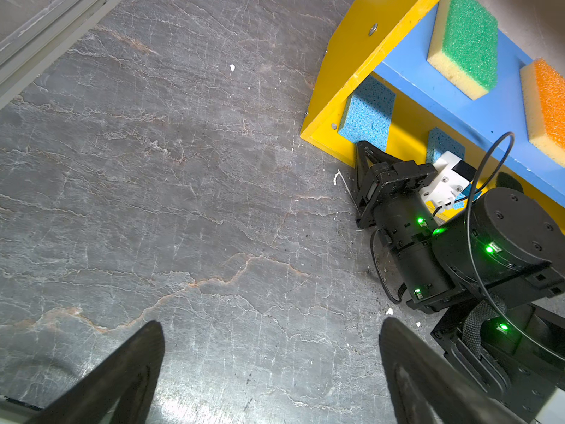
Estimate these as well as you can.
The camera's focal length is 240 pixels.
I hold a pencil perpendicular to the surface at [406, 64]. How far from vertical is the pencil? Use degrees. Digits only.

1

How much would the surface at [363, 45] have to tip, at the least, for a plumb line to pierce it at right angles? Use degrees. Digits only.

89

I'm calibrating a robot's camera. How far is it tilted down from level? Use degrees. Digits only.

64

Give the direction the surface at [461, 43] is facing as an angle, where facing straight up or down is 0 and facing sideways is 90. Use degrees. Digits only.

1

